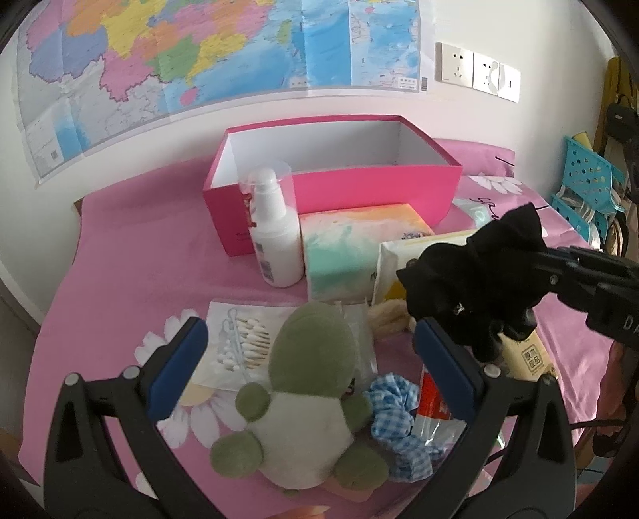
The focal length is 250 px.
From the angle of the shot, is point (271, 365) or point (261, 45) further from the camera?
point (261, 45)

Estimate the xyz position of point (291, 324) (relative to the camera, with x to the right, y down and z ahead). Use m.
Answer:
(-0.010, 0.039, 0.133)

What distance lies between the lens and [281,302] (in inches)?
8.79

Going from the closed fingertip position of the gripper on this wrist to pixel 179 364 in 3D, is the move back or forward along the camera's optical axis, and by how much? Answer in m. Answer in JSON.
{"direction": "back", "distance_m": 0.057}

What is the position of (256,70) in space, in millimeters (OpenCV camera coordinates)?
(-87, -296, 309)

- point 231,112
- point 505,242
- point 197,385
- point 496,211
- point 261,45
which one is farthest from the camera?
point 231,112

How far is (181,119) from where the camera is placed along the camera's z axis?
35.6 centimetres

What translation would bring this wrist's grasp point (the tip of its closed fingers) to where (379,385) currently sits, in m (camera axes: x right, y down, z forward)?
(0.045, 0.050, 0.007)

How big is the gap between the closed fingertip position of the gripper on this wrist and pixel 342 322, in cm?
2.3

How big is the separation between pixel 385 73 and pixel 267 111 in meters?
0.220

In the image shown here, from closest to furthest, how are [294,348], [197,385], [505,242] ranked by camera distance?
[505,242], [294,348], [197,385]

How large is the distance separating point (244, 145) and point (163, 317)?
278 millimetres

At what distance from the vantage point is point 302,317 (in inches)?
5.23

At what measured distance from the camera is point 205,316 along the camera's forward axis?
224mm

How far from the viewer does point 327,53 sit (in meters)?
0.302

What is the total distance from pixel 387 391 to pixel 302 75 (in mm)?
430

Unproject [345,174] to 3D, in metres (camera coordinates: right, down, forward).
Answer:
(0.034, -0.077, 0.227)

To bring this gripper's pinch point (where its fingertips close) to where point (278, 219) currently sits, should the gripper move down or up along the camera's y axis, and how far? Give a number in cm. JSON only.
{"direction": "up", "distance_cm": 6.4}

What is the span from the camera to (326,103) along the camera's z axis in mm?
368

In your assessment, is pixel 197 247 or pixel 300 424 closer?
pixel 300 424

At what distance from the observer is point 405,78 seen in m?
0.332

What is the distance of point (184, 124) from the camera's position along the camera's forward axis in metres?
0.367

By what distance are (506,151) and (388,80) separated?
1.190 ft

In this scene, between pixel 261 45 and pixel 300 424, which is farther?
pixel 261 45

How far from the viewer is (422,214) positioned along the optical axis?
0.270 m

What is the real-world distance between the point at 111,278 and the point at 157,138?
28.4 cm

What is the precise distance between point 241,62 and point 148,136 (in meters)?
0.235
